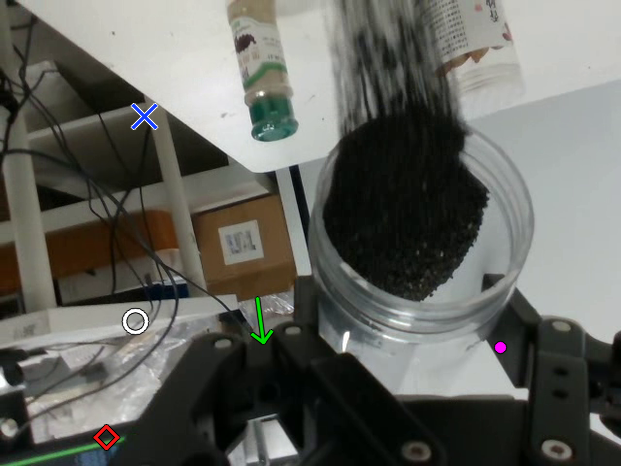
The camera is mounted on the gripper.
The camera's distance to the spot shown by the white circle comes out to 0.913 meters.
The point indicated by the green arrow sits 0.150 meters from the camera.
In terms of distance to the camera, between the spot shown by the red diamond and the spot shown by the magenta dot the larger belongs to the spot shown by the red diamond.
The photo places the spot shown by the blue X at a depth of 1.412 meters.
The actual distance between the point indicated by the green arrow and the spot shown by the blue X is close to 1.356 meters.
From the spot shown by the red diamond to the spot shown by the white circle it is 0.275 meters.
